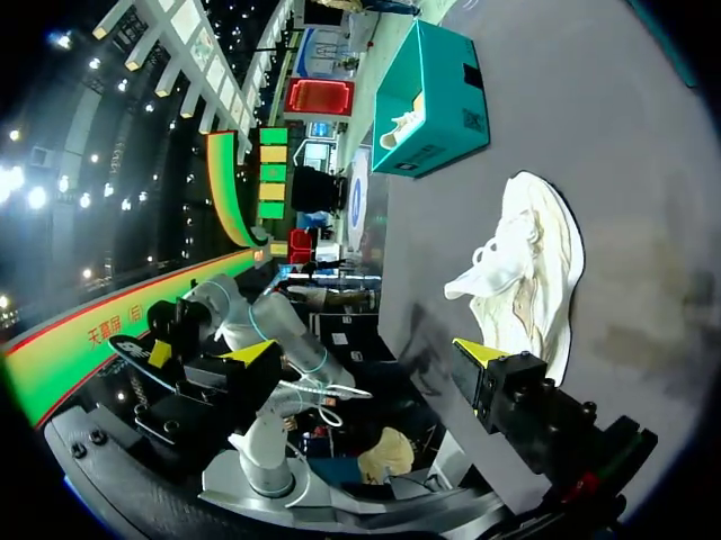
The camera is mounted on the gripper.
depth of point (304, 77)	631.2 cm
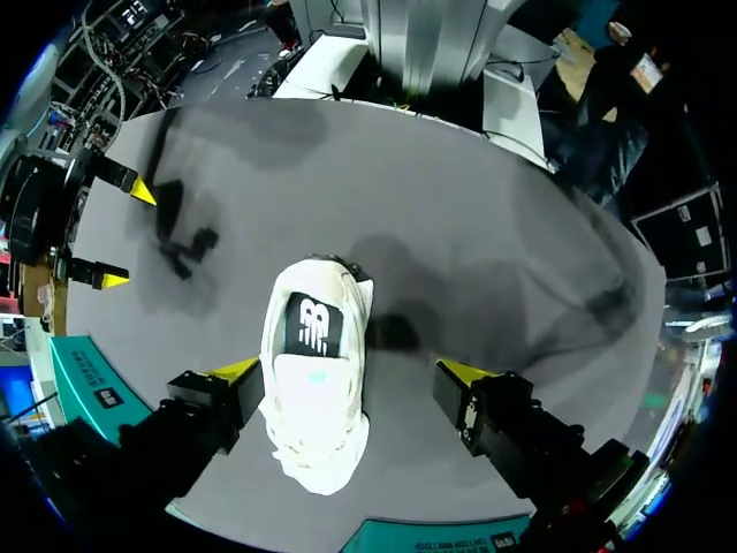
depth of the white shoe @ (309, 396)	19.0 cm
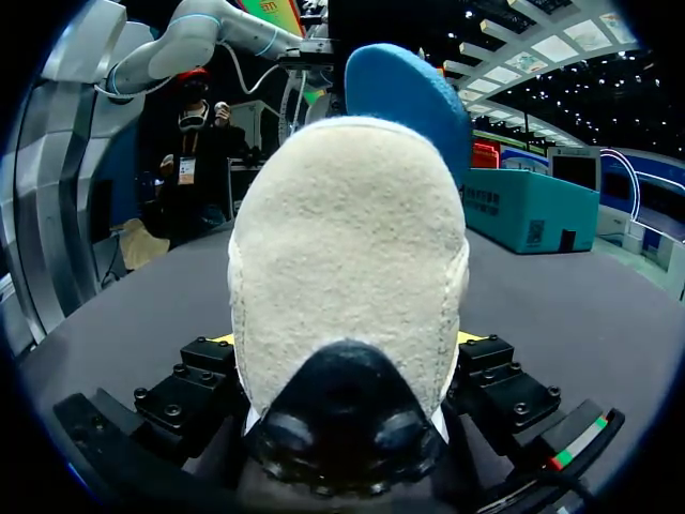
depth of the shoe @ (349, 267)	5.3 cm
